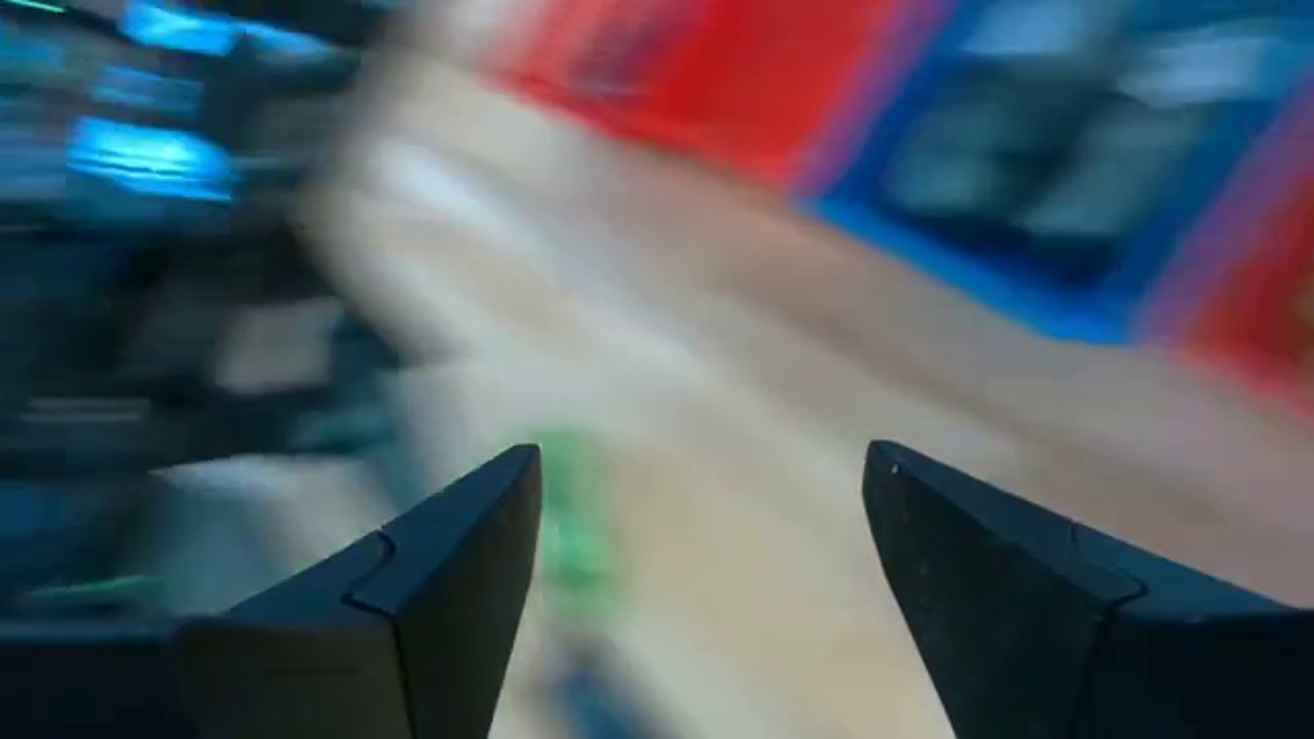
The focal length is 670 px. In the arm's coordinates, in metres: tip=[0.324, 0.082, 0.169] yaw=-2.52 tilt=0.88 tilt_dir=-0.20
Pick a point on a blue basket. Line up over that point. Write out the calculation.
Blue basket: pixel (1083, 310)
Going straight down, the gripper lands at: (990, 508)
Gap right in the image ≈ 0.042 m
Gap up in the image ≈ 0.055 m
Image right, in the arm's axes = (cos(yaw), sin(yaw)) = (cos(-2.52), sin(-2.52)) = (-0.813, -0.582)
Image up, in the arm's axes = (-sin(yaw), cos(yaw)) = (0.582, -0.813)
Move = gap right × image right + gap up × image up = 0.042 × (-0.813, -0.582) + 0.055 × (0.582, -0.813) = (-0.002, -0.069) m
Goal = tip + move = (0.324, 0.082) + (-0.002, -0.069) = (0.322, 0.013) m
Distance to move = √((-0.002)² + (-0.069)²) = 0.069 m
Lined up before the move (within 0.02 m)? 0.069 ≥ 0.02, so no
